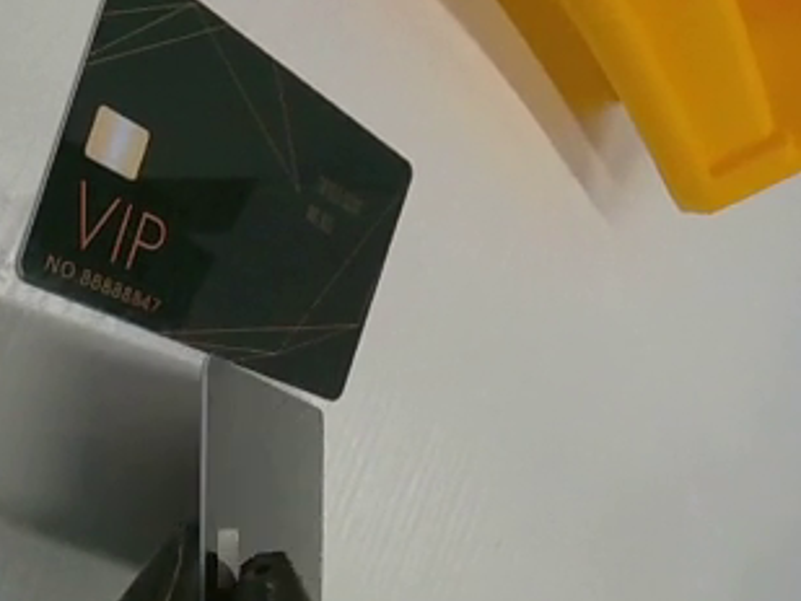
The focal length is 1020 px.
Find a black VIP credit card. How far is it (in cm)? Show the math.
Pixel: (216, 211)
Endpoints: (168, 335), (274, 59)
Size in pixels = sqrt((274 - 168)^2 + (335 - 59)^2) = 296 px
True size: about 5.3 cm
Distance = focal length * true size / size in pixels = 1020 * 5.3 / 296 = 18.3 cm
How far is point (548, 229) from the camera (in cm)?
26.6
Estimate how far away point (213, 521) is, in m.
0.137
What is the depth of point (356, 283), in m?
0.213
